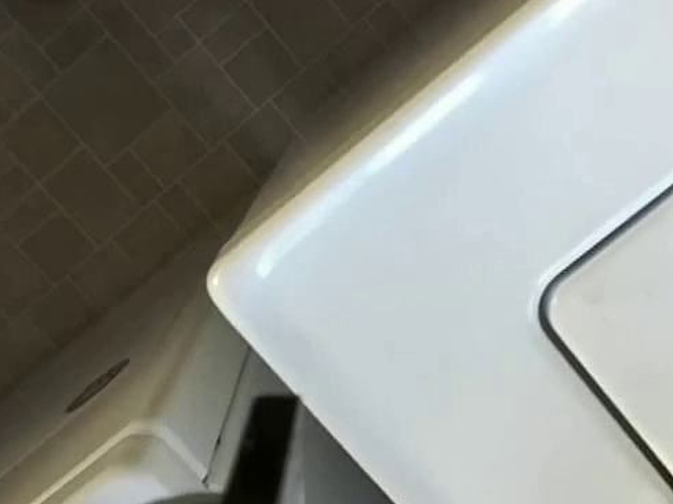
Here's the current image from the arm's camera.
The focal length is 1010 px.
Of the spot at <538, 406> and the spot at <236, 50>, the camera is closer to the spot at <538, 406>.
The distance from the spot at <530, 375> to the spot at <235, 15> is 38.4 inches.
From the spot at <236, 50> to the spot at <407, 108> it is 37.4 inches.
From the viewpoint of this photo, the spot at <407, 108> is 14.1 inches away.
